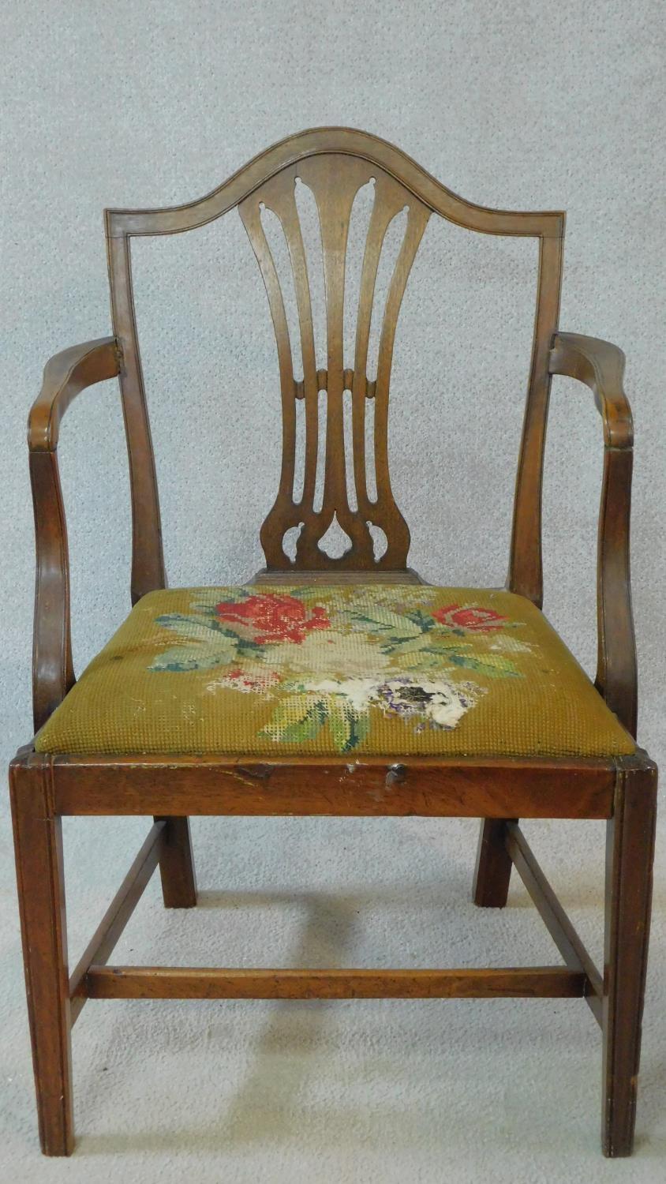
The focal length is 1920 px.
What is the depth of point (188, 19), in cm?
232.9
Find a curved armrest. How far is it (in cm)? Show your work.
Location: (613, 514)
Endpoints: (595, 340), (634, 734)
Span in pixels = √((634 − 595)² + (734 − 340)²) = 396 px
Physical span ≈ 36.8 cm
Distance = focal length × physical span ÷ span in pixels = 1920 × 36.8 ÷ 396 = 178.4 cm
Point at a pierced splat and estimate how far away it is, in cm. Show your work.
Location: (334, 376)
Endpoints: (334, 153), (334, 565)
Span in pixels = 565 − 153 = 412 px
Physical span ≈ 44.6 cm
Distance = focal length × physical span ÷ span in pixels = 1920 × 44.6 ÷ 412 = 207.8 cm
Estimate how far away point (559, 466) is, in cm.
251.8
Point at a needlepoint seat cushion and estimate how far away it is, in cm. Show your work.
Location: (334, 679)
Endpoints: (83, 674), (594, 688)
Span in pixels = √((594 − 83)² + (688 − 674)²) = 511 px
Physical span ≈ 45.9 cm
Distance = focal length × physical span ÷ span in pixels = 1920 × 45.9 ÷ 511 = 172.5 cm
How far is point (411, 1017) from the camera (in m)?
2.01
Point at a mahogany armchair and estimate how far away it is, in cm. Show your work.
Location: (337, 646)
Endpoints: (331, 994), (337, 128)
Span in pixels = √((337 − 331)² + (994 − 128)²) = 866 px
Physical span ≈ 80.3 cm
Distance = focal length × physical span ÷ span in pixels = 1920 × 80.3 ÷ 866 = 178.0 cm
